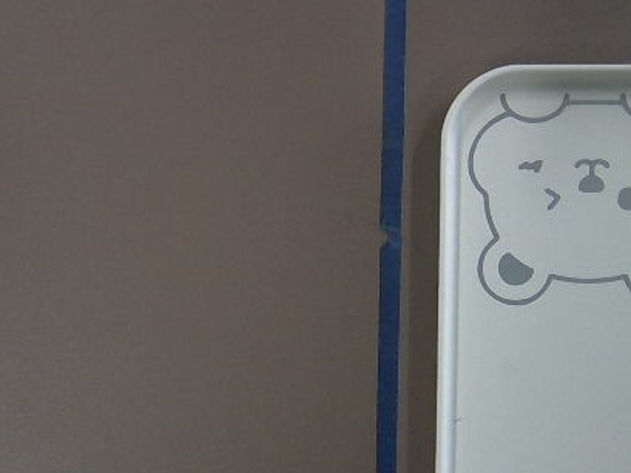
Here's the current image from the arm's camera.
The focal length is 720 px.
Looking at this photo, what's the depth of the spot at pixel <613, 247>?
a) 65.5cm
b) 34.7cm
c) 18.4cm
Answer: b
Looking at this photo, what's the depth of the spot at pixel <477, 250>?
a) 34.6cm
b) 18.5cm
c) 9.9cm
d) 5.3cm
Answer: a
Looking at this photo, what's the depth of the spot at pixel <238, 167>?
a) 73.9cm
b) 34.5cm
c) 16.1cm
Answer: b
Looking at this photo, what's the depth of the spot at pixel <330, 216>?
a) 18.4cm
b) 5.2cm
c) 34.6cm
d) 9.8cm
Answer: c
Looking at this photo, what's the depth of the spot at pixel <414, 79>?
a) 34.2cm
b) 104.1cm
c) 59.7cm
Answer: a
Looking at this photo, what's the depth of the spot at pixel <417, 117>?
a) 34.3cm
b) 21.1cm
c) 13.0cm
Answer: a
